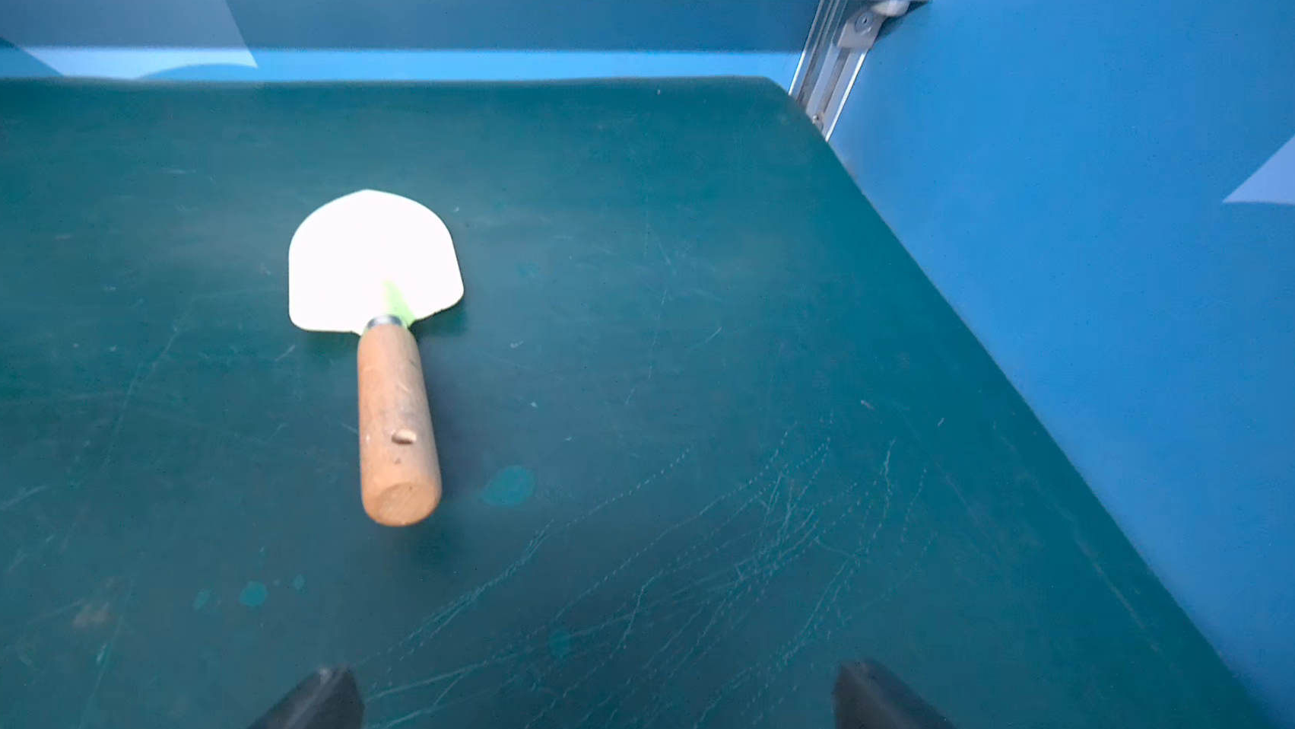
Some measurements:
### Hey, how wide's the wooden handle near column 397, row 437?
1.0 inches

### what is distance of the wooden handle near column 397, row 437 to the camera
7.0 inches

